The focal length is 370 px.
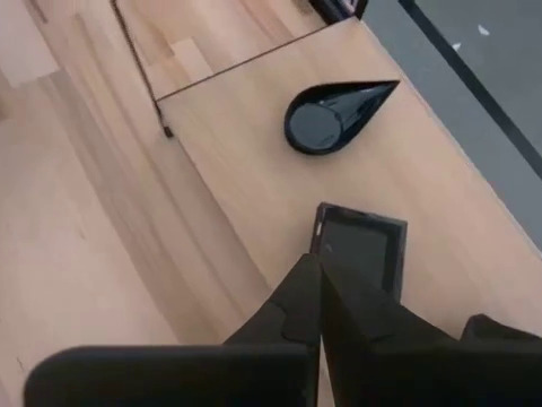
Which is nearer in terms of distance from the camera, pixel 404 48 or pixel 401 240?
pixel 401 240

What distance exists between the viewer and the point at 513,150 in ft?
4.484

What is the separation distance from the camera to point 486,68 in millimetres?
1468

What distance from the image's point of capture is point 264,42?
0.367 metres

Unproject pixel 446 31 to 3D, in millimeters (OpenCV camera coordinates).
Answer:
(735, -720, 1501)

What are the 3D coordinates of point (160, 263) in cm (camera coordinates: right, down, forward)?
(-8.7, 4.8, 29.3)

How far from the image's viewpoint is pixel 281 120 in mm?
291

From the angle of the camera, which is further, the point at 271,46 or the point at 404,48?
the point at 404,48

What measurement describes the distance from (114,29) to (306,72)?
0.623 feet

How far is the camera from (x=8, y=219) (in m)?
0.290

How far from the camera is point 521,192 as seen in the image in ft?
4.325

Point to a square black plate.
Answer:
(361, 251)

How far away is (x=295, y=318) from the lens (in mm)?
66

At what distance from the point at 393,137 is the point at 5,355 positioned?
33.1 cm

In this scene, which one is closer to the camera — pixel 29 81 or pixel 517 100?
pixel 29 81

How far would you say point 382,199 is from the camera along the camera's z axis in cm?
28.1

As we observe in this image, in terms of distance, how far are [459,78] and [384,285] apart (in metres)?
1.478

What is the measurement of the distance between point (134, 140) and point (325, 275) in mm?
277
